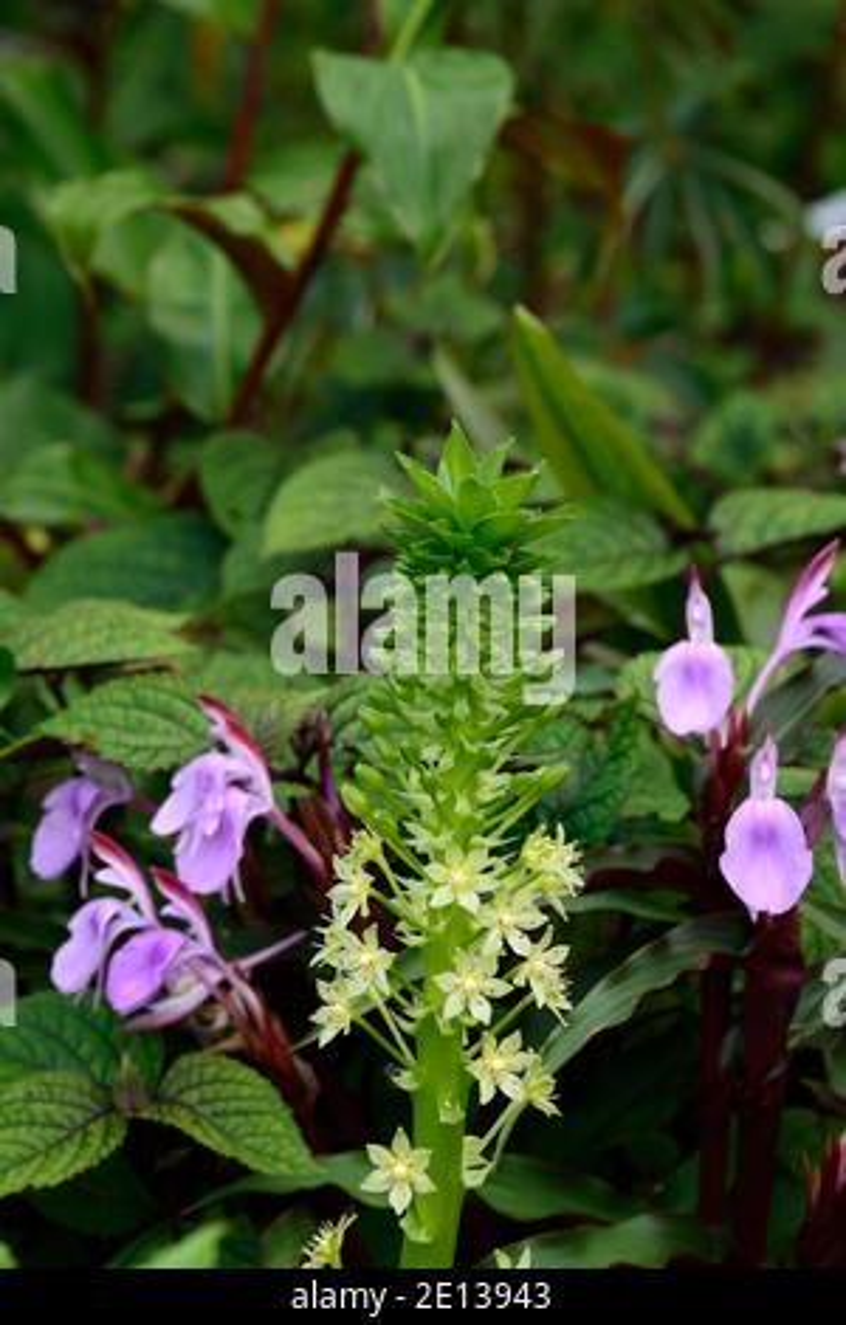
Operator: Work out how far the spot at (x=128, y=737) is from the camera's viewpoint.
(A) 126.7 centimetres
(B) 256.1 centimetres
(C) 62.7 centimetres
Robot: A
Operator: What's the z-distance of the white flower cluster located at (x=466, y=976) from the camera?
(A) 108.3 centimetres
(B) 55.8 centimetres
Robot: A
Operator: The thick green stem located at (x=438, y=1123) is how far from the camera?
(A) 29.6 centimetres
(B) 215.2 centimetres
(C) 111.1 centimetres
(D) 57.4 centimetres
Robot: C
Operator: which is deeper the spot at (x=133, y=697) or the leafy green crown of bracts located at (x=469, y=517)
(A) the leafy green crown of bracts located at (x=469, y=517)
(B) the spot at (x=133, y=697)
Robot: B
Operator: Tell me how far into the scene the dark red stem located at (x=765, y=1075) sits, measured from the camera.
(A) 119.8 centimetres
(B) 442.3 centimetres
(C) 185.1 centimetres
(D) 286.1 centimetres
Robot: A
